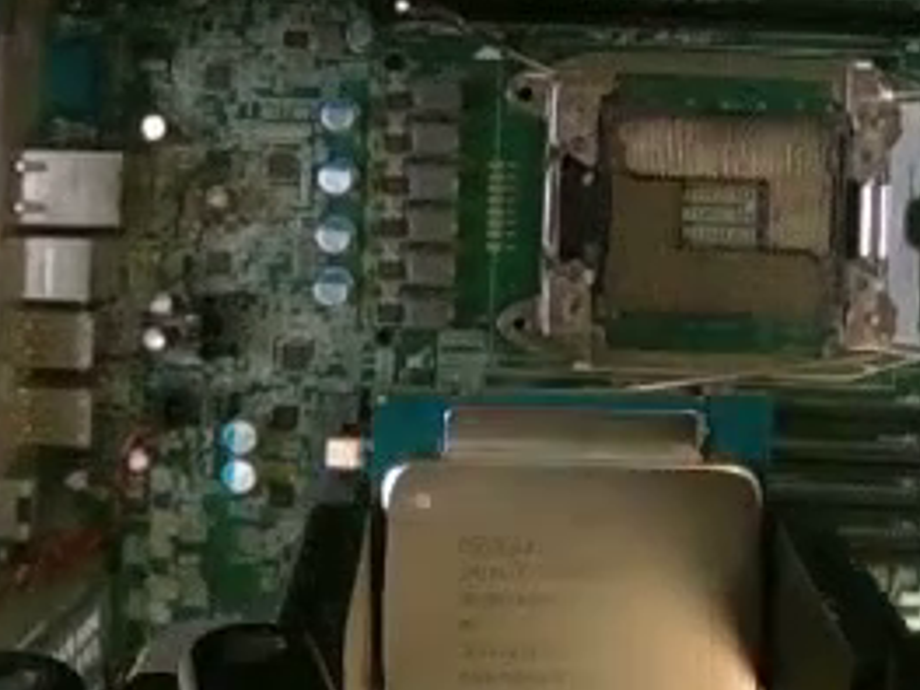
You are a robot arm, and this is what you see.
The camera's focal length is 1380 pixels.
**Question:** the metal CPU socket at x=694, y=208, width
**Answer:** 6.9cm

